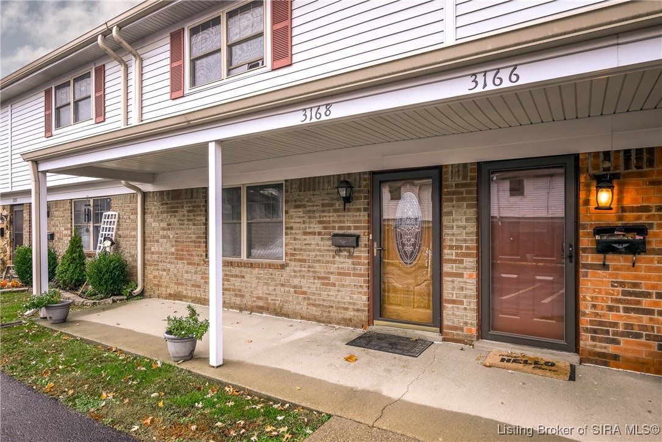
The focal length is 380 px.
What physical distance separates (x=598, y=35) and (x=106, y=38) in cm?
770

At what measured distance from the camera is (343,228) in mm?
5715

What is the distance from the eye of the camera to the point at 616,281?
3924 mm

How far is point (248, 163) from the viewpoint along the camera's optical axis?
679cm

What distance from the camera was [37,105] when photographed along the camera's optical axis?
945cm

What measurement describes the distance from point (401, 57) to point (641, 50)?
180cm

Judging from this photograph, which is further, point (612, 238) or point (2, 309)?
point (2, 309)

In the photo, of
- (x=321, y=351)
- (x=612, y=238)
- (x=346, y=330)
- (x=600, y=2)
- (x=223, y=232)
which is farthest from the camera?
(x=223, y=232)

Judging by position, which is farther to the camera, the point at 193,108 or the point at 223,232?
the point at 223,232

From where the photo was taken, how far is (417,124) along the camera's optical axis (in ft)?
14.1

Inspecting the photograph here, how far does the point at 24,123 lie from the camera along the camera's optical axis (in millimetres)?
9969

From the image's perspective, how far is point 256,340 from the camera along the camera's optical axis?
5148 mm

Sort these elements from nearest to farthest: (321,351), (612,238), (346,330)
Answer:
(612,238)
(321,351)
(346,330)

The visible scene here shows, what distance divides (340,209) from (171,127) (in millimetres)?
2590

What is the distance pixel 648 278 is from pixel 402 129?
295 centimetres

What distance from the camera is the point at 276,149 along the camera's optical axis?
18.8 feet

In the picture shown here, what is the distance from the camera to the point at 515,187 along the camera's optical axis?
4.56 metres

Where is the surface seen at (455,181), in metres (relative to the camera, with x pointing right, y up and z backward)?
(1.58, 0.51, -4.83)

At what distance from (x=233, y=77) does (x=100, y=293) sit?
5758 mm

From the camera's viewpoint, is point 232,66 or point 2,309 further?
point 2,309

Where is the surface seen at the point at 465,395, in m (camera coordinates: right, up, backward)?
(1.21, -1.58, -3.43)

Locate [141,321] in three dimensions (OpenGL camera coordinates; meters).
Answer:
(-3.17, -1.68, -6.36)

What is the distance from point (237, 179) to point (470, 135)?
4139 millimetres
